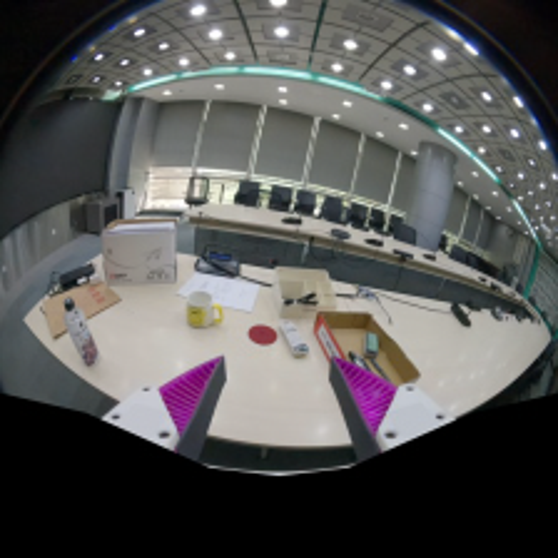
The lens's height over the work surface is 0.456 metres.
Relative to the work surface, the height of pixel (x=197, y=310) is 0.070 metres.
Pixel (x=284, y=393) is 0.000 metres above the work surface.
